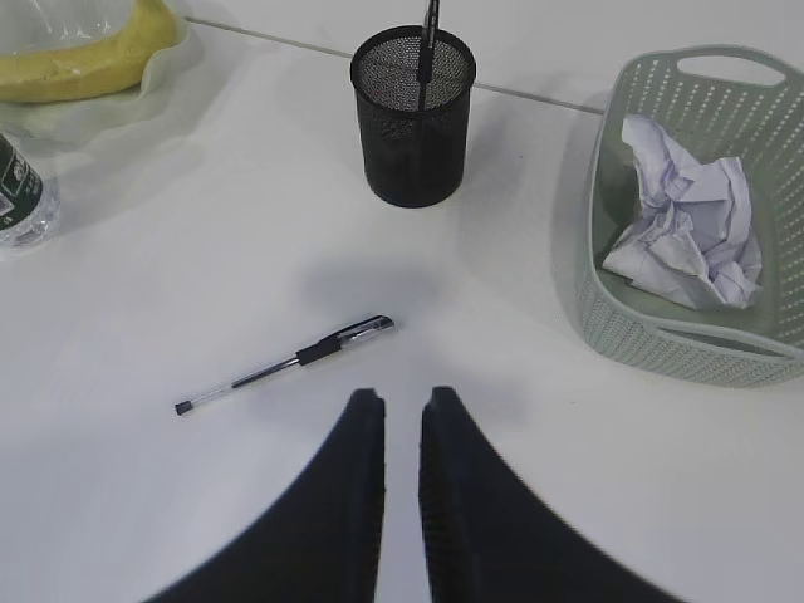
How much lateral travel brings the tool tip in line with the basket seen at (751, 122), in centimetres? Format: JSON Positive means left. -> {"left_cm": -26}
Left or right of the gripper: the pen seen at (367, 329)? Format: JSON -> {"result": "left"}
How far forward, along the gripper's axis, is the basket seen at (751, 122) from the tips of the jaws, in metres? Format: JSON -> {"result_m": 0.35}
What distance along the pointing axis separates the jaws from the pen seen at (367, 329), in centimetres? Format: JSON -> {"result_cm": 27}
